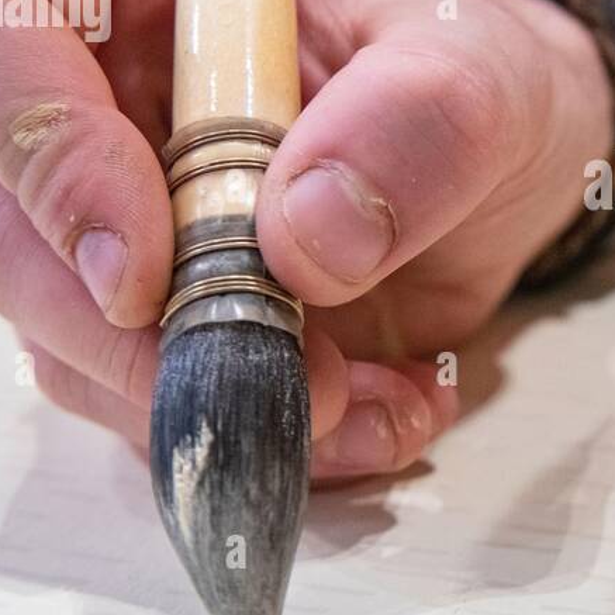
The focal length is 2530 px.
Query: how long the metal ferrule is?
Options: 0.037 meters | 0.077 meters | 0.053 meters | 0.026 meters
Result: 0.026 meters
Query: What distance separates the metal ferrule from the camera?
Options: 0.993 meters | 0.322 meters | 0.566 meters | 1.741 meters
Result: 0.322 meters
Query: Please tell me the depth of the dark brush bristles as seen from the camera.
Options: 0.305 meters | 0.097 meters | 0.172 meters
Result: 0.305 meters
